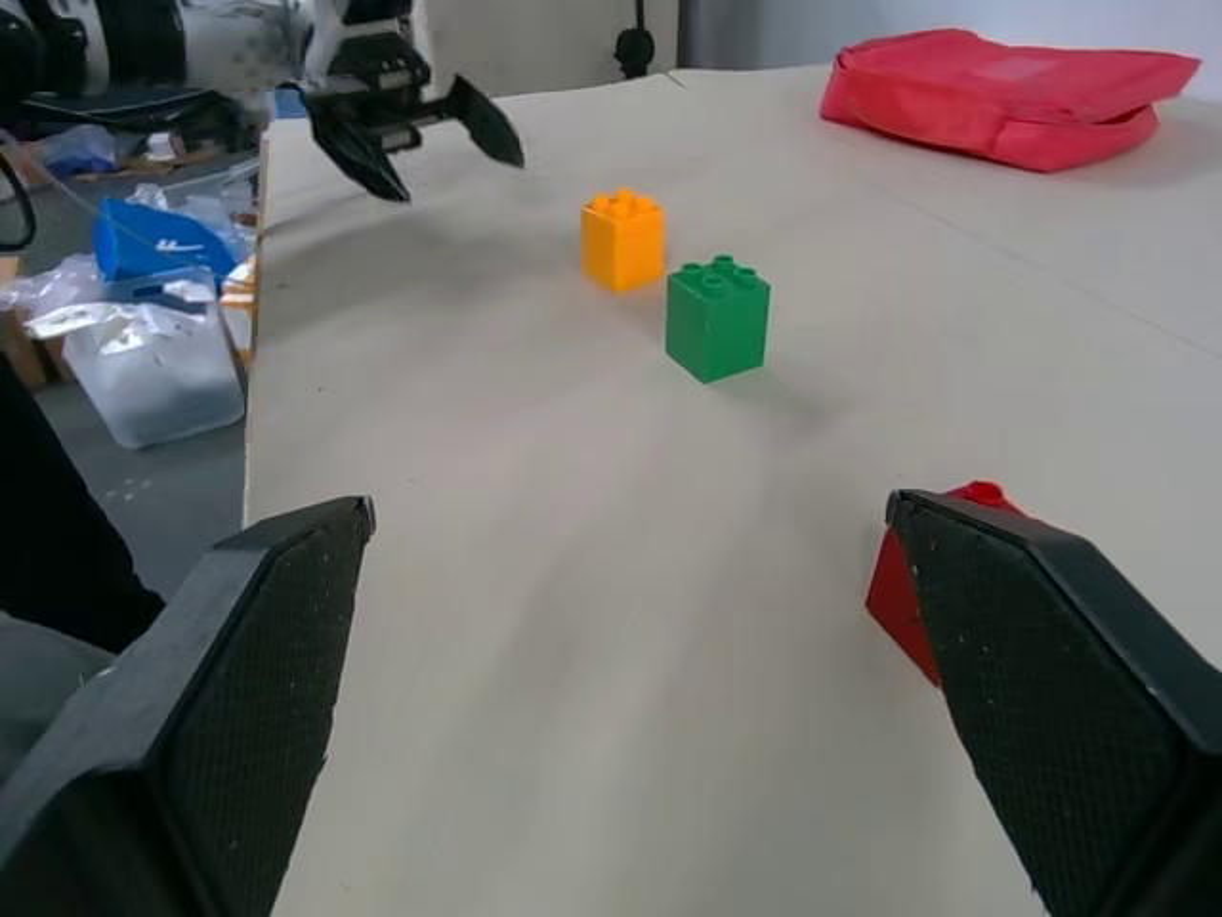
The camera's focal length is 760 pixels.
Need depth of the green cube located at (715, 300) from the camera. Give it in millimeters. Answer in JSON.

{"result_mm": 295}

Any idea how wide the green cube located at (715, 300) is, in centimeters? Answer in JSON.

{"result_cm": 4.1}

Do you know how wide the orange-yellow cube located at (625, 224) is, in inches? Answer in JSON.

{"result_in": 1.6}

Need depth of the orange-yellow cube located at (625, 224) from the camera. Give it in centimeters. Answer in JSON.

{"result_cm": 36.6}

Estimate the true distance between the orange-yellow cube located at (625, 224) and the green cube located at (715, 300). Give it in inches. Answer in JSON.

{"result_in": 3.7}

